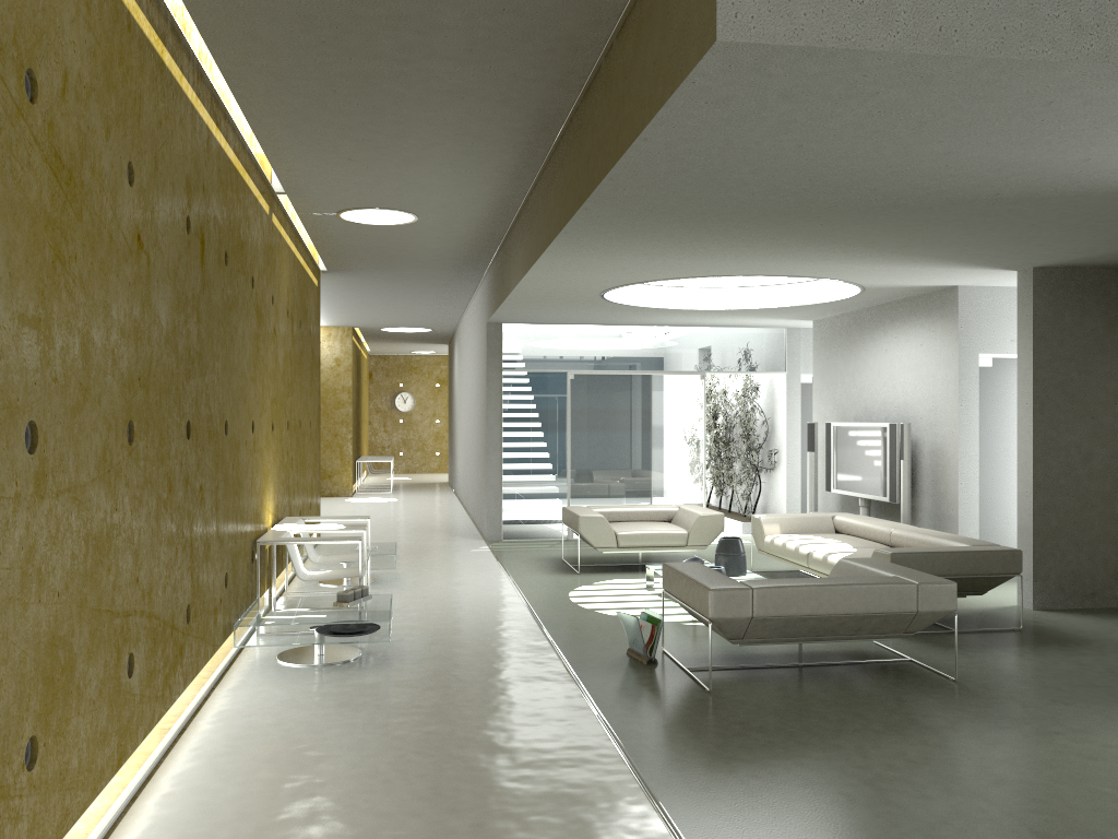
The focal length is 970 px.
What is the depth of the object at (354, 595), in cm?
636.0
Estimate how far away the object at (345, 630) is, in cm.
600.5
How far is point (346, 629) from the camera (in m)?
5.99
